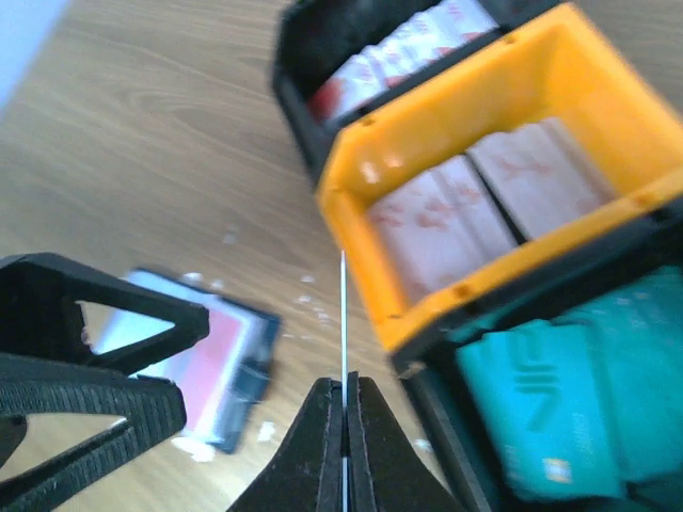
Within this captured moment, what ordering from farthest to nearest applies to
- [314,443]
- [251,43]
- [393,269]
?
[251,43] → [393,269] → [314,443]

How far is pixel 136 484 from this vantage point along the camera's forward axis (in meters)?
0.32

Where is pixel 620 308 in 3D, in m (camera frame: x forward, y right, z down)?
(0.228, 0.153, 0.028)

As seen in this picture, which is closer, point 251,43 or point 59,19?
point 251,43

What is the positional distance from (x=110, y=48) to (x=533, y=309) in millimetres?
539

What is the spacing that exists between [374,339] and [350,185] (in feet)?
0.35

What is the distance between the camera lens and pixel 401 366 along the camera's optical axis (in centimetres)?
23.2

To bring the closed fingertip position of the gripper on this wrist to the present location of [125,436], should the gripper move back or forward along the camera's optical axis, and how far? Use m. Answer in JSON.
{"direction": "forward", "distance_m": 0.025}

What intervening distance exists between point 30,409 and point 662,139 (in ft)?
0.86

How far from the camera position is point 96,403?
0.11 m

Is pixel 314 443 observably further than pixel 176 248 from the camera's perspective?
No

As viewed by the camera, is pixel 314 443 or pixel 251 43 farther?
pixel 251 43

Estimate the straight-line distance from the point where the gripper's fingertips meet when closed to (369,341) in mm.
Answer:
193

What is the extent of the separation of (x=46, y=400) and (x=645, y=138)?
0.26 m

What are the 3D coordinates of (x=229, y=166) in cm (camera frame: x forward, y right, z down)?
(37.3, -10.1, -8.1)

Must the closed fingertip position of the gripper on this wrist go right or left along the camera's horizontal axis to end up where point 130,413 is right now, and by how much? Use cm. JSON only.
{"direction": "left", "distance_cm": 6.1}

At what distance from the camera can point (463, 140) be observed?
0.925 feet

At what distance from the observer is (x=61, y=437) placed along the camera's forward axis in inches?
13.96

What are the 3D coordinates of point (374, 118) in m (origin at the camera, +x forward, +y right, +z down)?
(0.241, 0.018, -0.080)

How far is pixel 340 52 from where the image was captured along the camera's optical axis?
335mm

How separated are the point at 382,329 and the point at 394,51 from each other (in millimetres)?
216

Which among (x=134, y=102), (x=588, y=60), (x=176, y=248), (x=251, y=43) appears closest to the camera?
(x=588, y=60)

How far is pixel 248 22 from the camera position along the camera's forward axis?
0.42m

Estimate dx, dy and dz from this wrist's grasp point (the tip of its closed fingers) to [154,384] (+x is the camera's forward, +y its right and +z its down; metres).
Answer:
(0.028, -0.057, 0.005)

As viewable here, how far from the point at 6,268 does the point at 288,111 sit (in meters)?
0.22

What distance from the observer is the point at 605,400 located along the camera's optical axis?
218 millimetres

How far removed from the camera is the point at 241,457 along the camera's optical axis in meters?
0.29
